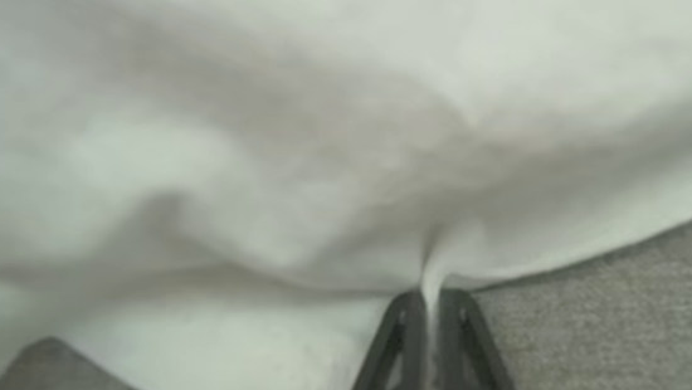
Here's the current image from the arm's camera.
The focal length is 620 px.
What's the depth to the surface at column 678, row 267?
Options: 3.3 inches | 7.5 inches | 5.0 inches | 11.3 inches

3.3 inches

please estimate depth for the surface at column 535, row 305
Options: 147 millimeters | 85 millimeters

85 millimeters

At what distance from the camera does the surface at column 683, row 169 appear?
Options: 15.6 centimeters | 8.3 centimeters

8.3 centimeters

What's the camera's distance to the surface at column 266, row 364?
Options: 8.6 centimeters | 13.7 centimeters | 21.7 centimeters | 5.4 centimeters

8.6 centimeters

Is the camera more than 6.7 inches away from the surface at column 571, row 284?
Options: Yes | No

No

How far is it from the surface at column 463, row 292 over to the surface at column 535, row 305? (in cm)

1.0 centimeters

